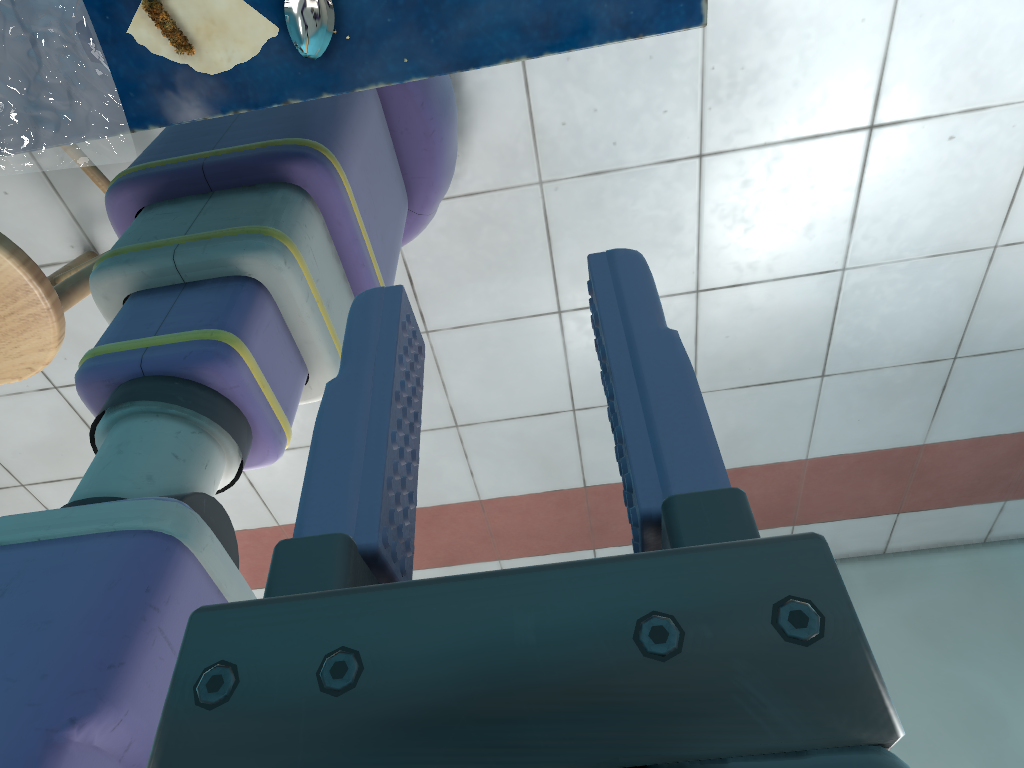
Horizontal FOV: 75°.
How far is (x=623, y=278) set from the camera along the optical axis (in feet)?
0.374

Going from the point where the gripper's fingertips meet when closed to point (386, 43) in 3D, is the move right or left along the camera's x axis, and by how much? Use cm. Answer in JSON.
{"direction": "left", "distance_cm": 7.6}

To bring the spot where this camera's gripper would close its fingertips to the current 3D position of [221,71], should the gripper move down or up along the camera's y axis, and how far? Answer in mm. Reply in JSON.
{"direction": "up", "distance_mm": 182}

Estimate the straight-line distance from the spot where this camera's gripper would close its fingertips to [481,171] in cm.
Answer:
115.9

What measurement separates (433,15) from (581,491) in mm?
1555

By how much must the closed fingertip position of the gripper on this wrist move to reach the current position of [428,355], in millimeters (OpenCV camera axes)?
(-187, -48, 1383)

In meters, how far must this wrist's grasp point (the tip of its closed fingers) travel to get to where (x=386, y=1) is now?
0.352

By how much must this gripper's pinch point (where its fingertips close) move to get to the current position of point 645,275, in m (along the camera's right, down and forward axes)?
(0.025, -0.003, -0.015)

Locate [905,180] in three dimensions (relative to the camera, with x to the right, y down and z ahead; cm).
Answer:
(74.1, -38.3, 125.9)

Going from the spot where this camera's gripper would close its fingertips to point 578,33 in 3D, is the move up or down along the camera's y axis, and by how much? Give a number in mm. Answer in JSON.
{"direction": "up", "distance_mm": 201}

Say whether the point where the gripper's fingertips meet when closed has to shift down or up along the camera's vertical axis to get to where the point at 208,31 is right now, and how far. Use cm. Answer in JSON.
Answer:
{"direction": "up", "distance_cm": 19.9}

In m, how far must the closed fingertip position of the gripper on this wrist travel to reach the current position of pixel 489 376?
1.431

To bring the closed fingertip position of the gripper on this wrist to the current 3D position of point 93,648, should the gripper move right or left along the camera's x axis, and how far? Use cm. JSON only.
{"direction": "left", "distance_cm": 20.9}

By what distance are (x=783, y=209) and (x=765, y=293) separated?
0.195m

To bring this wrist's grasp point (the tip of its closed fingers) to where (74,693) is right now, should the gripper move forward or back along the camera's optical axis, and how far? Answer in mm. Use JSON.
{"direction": "forward", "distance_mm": 189}

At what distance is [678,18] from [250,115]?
1.809 ft

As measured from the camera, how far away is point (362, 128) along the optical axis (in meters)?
0.829

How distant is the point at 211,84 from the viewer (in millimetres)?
429

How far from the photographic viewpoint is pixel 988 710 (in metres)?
1.733

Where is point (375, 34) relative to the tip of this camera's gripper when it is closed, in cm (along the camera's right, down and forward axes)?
(-8.2, -19.9, 28.3)
